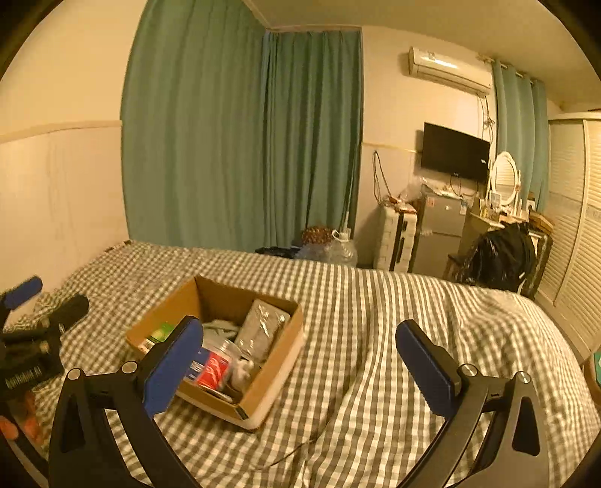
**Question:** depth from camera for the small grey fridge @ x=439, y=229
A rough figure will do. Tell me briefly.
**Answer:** The depth of the small grey fridge @ x=439, y=229 is 1.59 m.

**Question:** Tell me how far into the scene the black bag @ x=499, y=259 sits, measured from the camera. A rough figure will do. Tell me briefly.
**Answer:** The depth of the black bag @ x=499, y=259 is 0.87 m.

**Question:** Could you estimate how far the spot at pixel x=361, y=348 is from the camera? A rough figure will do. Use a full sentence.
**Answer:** The distance from the camera to the spot at pixel x=361, y=348 is 0.36 m.

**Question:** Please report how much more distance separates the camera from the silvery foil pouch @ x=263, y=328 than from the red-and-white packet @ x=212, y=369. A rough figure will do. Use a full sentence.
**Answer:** Taking the red-and-white packet @ x=212, y=369 as the reference, the silvery foil pouch @ x=263, y=328 is farther away by 0.09 m.

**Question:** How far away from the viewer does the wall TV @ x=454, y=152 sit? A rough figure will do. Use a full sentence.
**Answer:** The wall TV @ x=454, y=152 appears at a camera distance of 1.60 m.

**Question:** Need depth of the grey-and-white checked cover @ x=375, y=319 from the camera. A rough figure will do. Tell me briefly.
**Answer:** The depth of the grey-and-white checked cover @ x=375, y=319 is 0.40 m.

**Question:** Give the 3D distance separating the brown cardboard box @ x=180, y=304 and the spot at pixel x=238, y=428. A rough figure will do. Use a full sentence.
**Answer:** Measured in 3D, the distance from the brown cardboard box @ x=180, y=304 to the spot at pixel x=238, y=428 is 0.24 m.

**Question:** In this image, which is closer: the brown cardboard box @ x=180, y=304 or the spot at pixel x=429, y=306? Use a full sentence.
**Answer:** Depth-wise, of the brown cardboard box @ x=180, y=304 and the spot at pixel x=429, y=306, the nearer is the brown cardboard box @ x=180, y=304.

